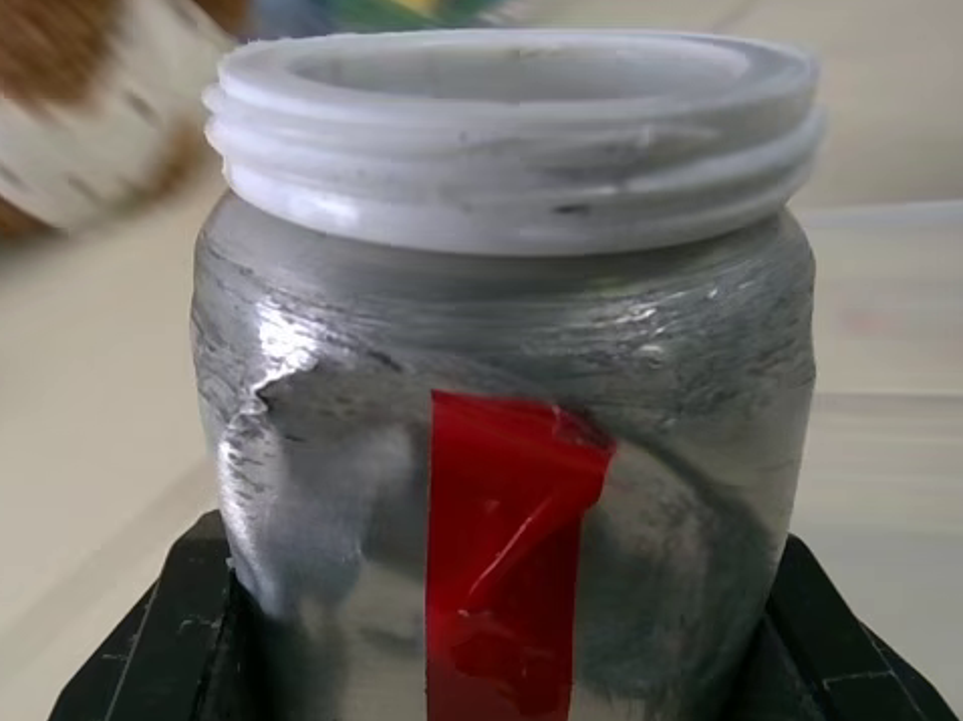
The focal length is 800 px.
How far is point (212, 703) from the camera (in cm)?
6.2
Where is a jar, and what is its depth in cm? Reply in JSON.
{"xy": [500, 536], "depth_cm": 5.7}
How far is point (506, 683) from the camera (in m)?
0.06
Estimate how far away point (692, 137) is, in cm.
5.2
